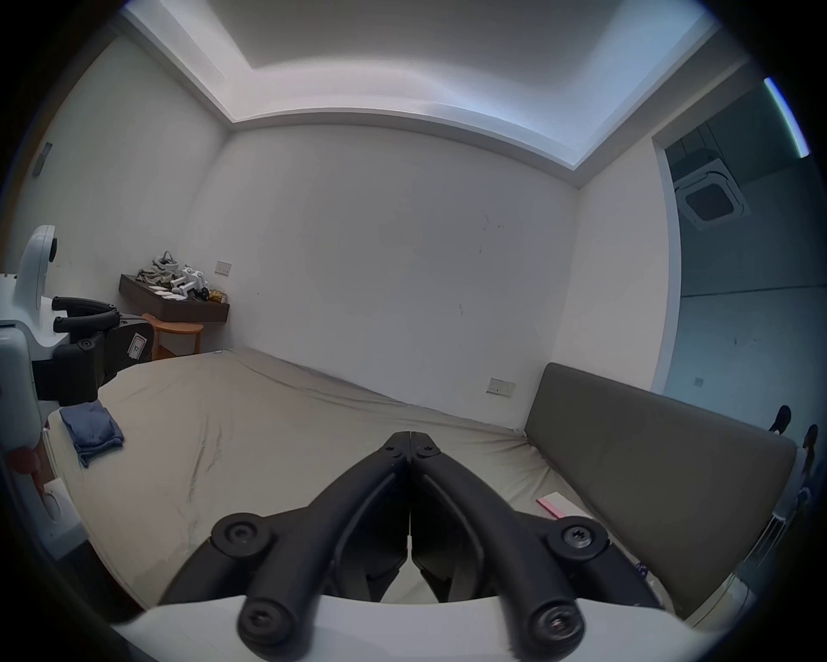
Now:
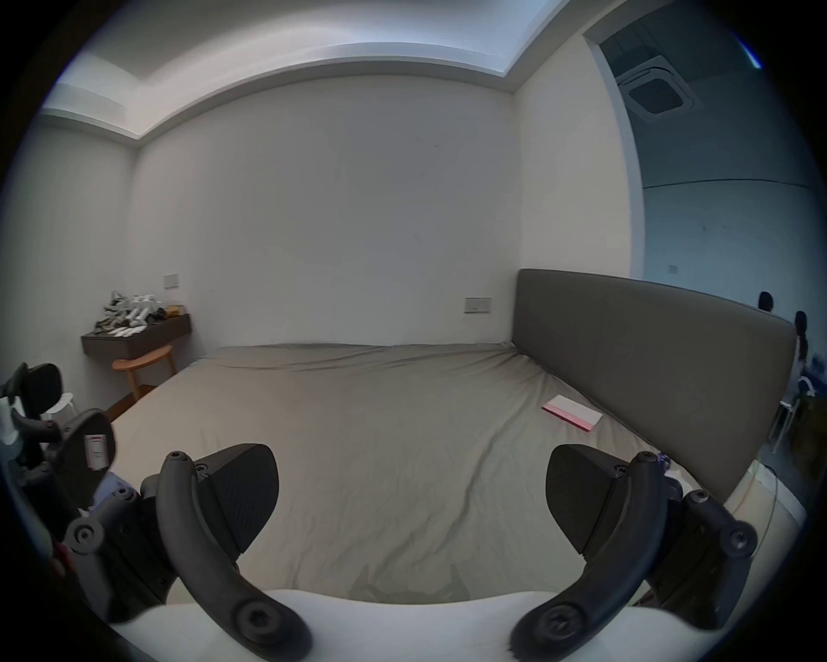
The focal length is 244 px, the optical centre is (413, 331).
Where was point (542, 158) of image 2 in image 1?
[593, 258]
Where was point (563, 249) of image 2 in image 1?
[594, 352]
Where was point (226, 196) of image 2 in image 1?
[299, 214]
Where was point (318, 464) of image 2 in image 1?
[308, 490]
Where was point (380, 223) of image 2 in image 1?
[431, 287]
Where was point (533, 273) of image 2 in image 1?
[560, 369]
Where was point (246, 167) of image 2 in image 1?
[324, 194]
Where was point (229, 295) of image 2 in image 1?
[273, 304]
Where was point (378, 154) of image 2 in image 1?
[446, 221]
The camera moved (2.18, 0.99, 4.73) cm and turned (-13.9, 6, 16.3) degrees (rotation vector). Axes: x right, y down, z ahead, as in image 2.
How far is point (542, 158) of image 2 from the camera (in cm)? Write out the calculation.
In image 1: (593, 258)
Lens distortion: too large to triangulate
Depth by eye ≈ 106.0 cm
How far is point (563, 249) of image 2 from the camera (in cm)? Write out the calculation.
In image 1: (594, 352)
Lens distortion: too large to triangulate
Depth by eye ≈ 104.4 cm
